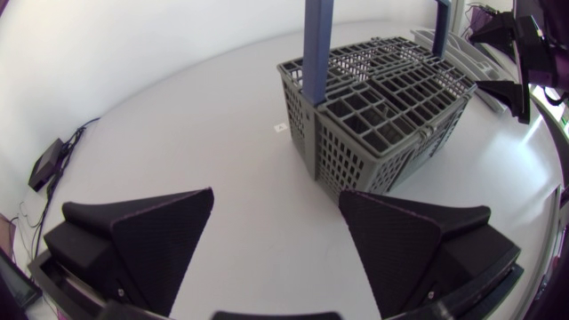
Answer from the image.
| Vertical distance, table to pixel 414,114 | 0.12 m |
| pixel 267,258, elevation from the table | 0.00 m |
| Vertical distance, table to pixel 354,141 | 0.12 m |
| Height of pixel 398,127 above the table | 0.12 m |
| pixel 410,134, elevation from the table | 0.12 m |
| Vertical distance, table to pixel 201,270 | 0.00 m |
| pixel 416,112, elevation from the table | 0.12 m |
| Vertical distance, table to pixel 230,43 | 0.02 m |
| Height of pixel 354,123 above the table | 0.12 m |
